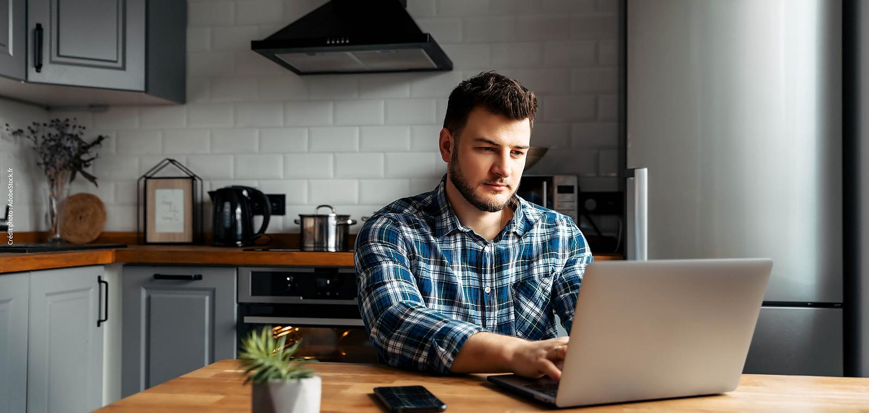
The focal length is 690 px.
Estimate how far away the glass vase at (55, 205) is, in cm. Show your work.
Opposite edges: (57, 169), (61, 242)
Actual span: about 33.8 cm
Span in pixels = sqrt((61 - 57)^2 + (242 - 169)^2) = 73 px
Depth = focal length * actual span / span in pixels = 690 * 33.8 / 73 = 319.5 cm
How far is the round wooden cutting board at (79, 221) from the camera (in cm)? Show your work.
Opposite edges: (82, 192), (82, 243)
Actual span: about 24.0 cm
Span in pixels = 243 - 192 = 51 px
Depth = focal length * actual span / span in pixels = 690 * 24.0 / 51 = 324.7 cm
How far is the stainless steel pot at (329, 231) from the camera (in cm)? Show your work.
Opposite edges: (294, 221), (356, 221)
Actual span: about 26.2 cm
Span in pixels = 356 - 294 = 62 px
Depth = focal length * actual span / span in pixels = 690 * 26.2 / 62 = 291.6 cm
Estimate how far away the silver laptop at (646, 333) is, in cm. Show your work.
Opposite edges: (487, 377), (743, 368)
Actual span: about 33.2 cm
Span in pixels = sqrt((743 - 487)^2 + (377 - 368)^2) = 256 px
Depth = focal length * actual span / span in pixels = 690 * 33.2 / 256 = 89.5 cm
